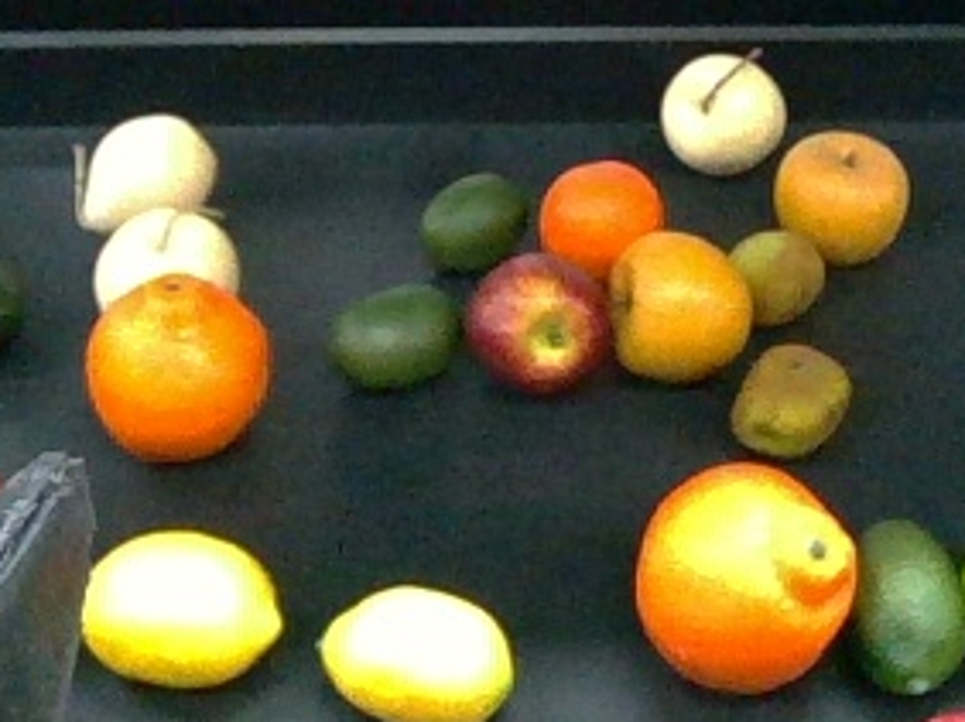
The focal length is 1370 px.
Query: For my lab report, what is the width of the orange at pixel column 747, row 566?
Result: Looks like 96mm.
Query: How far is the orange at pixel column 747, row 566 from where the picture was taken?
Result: About 570mm from the camera.
